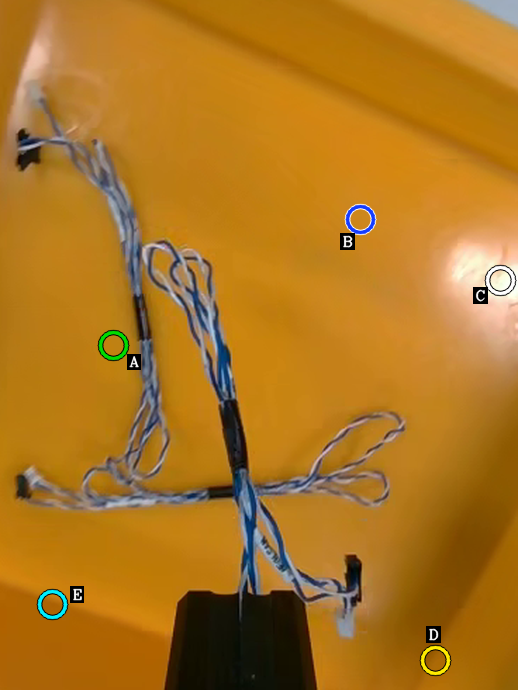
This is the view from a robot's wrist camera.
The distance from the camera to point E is 26.6 cm.
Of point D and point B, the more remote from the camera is point D.
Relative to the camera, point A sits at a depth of 24.0 cm.
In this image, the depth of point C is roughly 24.4 cm.
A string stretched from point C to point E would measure 25.8 cm.
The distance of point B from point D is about 22.6 cm.
